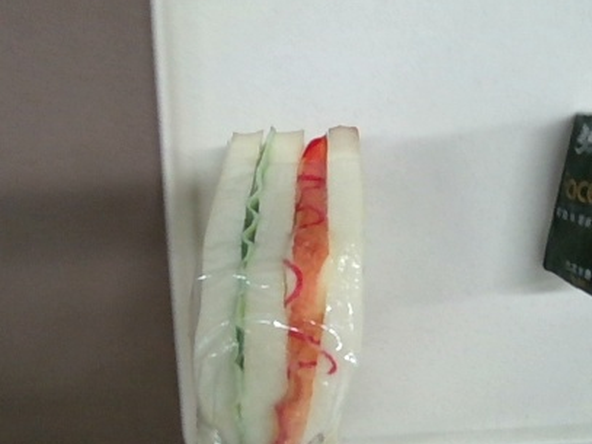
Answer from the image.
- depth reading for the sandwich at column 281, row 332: 6 inches
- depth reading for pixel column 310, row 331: 7 inches
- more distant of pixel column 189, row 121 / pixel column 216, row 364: Pixel column 189, row 121
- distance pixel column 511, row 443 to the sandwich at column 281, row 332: 7 inches
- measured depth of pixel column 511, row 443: 11 inches
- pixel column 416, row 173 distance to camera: 10 inches
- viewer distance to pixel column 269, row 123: 10 inches
